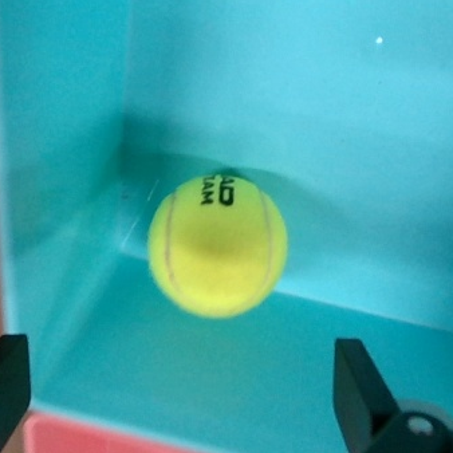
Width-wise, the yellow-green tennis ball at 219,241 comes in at 6 cm.
